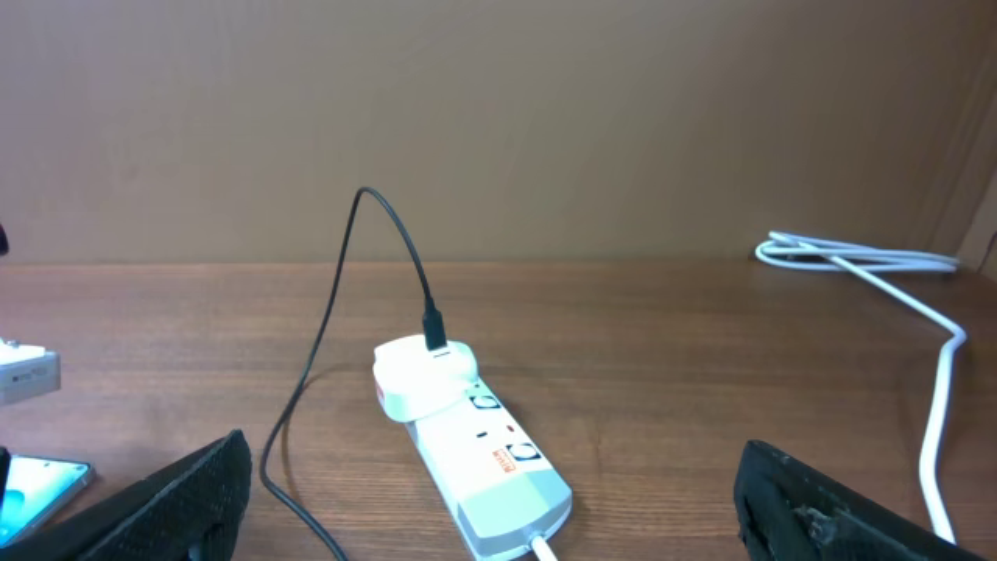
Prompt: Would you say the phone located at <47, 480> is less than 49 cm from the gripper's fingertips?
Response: Yes.

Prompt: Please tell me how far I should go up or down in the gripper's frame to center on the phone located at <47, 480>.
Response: 17.9 cm down.

